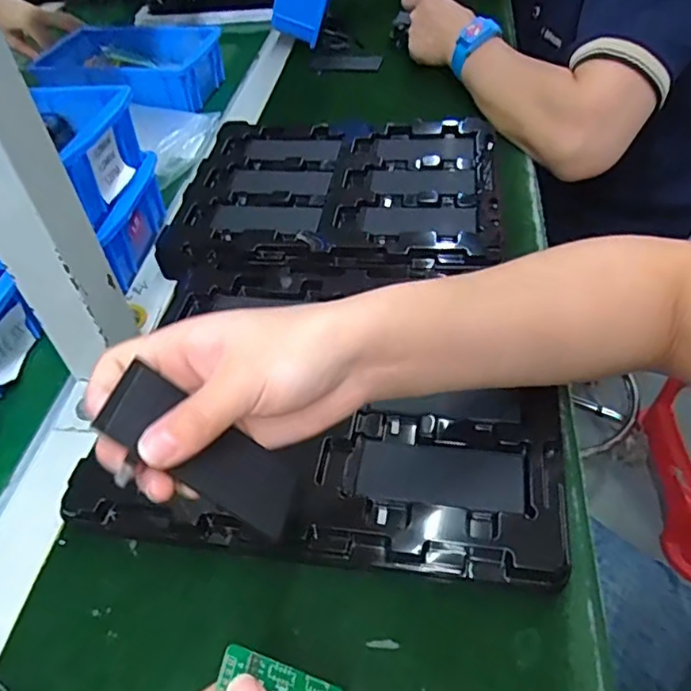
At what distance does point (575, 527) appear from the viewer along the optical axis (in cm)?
32.8

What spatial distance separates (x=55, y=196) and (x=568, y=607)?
13.71 inches

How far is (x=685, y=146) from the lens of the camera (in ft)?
2.275

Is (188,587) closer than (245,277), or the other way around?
(188,587)

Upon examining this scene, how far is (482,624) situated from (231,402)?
0.172 m

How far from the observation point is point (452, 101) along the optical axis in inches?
26.24

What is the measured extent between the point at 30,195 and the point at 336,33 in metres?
0.623

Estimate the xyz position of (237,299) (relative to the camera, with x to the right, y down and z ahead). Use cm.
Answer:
(-8.2, -3.5, 45.5)

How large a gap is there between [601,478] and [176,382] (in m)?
1.130

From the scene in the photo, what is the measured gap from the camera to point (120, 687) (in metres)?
0.292

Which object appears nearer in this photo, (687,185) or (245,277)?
(245,277)

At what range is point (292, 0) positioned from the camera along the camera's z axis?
749 millimetres

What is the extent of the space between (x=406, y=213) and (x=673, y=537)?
0.872 m

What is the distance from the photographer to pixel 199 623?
31.2 centimetres

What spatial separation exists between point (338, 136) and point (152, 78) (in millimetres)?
230

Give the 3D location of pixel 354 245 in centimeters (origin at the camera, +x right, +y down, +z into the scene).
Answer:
(0.7, -7.9, 47.1)

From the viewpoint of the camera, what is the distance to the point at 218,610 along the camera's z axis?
31.4cm

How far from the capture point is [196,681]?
0.293 m

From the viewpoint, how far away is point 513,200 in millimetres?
526

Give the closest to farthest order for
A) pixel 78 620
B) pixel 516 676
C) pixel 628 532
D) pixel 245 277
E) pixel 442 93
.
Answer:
pixel 516 676
pixel 78 620
pixel 245 277
pixel 442 93
pixel 628 532

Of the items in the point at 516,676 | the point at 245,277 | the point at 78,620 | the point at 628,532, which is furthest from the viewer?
the point at 628,532

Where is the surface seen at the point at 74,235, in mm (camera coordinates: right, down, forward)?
(-159, -64, 350)

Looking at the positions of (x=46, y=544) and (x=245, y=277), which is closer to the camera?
(x=46, y=544)
